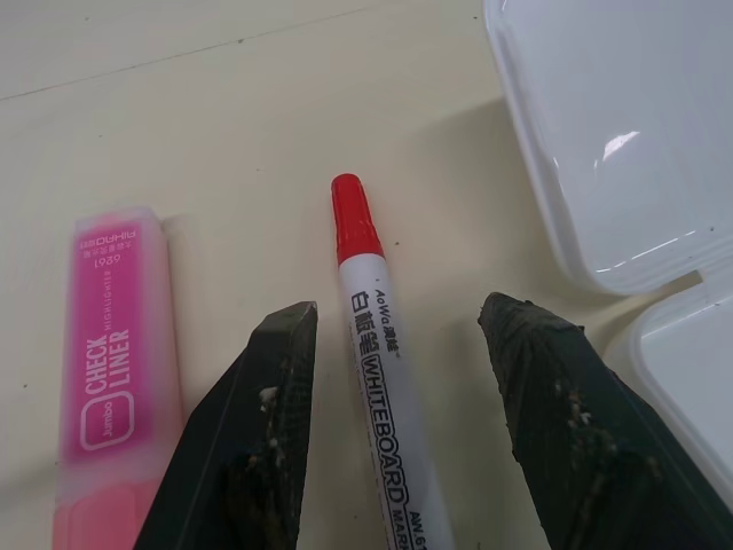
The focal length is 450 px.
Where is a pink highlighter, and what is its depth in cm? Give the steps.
Position in the image: (115, 368)
Endpoints: (63, 377), (180, 385)
Span in the image = sqrt((180 - 63)^2 + (385 - 377)^2) = 117 px
Actual span ≈ 2.7 cm
Depth = focal length * actual span / span in the image = 450 * 2.7 / 117 = 10.4 cm
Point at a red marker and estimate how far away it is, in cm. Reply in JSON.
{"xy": [377, 368], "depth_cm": 10.7}
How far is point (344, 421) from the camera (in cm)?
11.3
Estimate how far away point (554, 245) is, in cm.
11.2
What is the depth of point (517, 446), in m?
0.10
